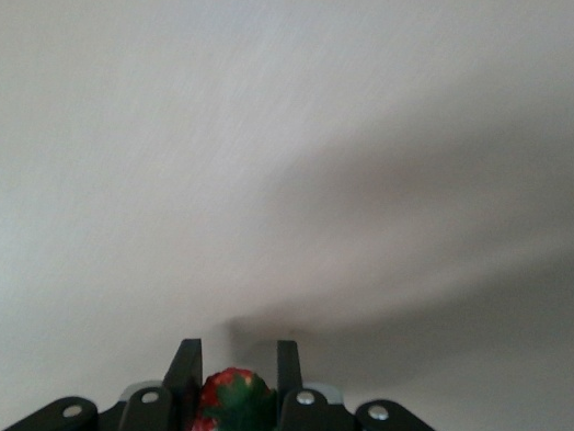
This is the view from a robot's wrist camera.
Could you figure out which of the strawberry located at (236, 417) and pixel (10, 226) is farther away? Pixel (10, 226)
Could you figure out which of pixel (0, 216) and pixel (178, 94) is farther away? Pixel (0, 216)
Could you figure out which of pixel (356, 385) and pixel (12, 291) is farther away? Pixel (12, 291)
